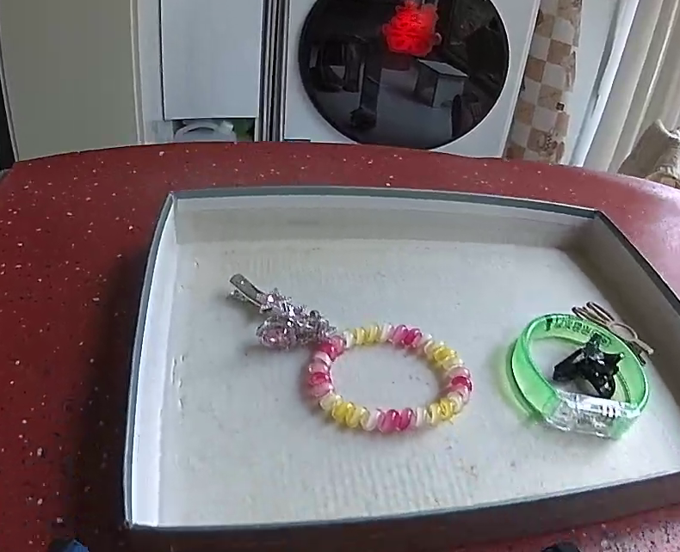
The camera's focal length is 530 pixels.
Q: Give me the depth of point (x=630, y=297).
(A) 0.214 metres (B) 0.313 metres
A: B
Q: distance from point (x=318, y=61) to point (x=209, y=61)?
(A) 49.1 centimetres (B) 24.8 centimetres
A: B
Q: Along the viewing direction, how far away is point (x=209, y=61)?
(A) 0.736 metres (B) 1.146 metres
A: B
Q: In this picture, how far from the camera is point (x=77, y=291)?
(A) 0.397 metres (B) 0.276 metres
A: B
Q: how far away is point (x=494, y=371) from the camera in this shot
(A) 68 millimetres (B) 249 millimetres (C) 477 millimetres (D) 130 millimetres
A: B
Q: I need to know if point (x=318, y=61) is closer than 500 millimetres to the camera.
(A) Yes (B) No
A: B
